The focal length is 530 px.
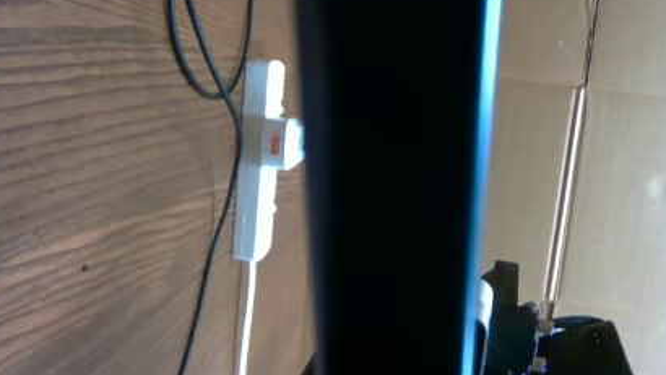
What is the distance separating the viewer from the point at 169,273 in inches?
16.72

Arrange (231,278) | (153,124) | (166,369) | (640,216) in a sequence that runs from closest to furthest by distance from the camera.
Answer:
1. (153,124)
2. (166,369)
3. (231,278)
4. (640,216)

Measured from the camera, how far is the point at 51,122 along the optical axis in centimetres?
27.3

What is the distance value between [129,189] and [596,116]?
76.6 cm

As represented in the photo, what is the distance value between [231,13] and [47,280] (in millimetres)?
274

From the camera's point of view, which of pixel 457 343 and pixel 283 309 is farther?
pixel 283 309

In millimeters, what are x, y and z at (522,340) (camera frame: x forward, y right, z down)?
(177, 65, 52)

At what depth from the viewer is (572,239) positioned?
0.889 meters

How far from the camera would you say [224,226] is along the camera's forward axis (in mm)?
524

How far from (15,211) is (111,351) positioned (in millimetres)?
135

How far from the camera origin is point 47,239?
284 mm

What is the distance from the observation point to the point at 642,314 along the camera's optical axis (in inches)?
34.95

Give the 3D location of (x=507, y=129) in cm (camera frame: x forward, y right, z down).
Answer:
(87.9, 30.1, -10.1)

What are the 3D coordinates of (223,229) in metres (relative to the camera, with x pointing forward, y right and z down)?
(0.521, -0.102, 0.039)

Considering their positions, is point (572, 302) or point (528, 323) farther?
point (572, 302)

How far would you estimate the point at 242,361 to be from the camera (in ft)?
2.021

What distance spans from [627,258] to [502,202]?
0.789 ft

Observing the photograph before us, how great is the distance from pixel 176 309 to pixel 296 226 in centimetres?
36.9

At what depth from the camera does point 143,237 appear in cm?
37.8

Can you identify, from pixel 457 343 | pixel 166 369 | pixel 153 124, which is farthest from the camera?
pixel 166 369

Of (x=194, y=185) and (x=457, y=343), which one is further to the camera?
(x=194, y=185)

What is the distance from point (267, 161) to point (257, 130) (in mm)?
31

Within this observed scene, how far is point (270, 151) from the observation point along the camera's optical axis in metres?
0.519
